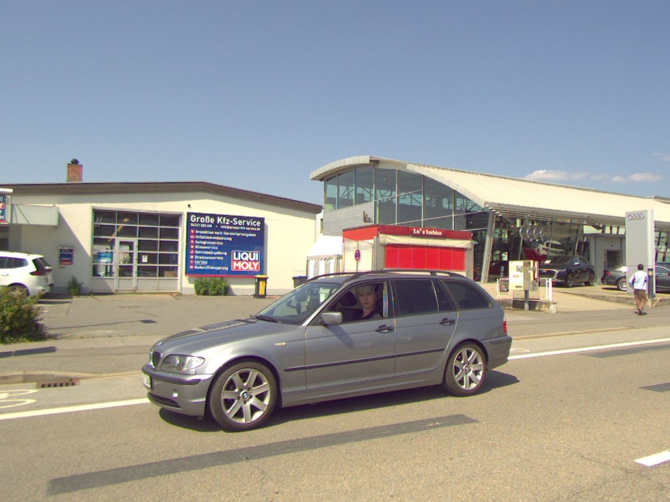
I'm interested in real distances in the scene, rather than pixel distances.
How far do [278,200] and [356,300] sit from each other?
20419mm

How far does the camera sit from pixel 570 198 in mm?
33974

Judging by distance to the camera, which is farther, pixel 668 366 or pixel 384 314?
pixel 668 366

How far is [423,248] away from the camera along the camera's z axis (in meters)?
17.8

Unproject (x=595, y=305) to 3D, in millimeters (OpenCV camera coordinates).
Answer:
(10082, 2026, 19392)

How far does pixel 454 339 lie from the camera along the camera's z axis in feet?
18.9

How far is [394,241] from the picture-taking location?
1715 cm

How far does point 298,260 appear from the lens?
88.2 feet

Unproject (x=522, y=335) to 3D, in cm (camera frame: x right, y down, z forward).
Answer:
(444, 194, 1182)

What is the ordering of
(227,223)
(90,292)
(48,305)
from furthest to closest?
(227,223)
(90,292)
(48,305)

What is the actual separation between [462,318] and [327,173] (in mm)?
40199

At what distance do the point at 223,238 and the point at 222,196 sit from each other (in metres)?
2.07

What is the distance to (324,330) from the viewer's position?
197 inches

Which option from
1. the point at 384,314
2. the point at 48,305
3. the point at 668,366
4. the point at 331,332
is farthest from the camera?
the point at 48,305

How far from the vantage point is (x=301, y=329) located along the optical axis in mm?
4905

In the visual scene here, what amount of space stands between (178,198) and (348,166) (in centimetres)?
2054

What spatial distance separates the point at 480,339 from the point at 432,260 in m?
11.9

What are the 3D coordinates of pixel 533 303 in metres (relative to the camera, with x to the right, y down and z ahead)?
(7.08, 1.81, 17.80)

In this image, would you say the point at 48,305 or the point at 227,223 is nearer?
the point at 48,305

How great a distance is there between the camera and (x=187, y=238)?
24.0 metres

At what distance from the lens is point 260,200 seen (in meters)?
26.0

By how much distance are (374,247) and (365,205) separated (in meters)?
22.7

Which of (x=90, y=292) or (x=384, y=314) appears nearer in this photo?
(x=384, y=314)
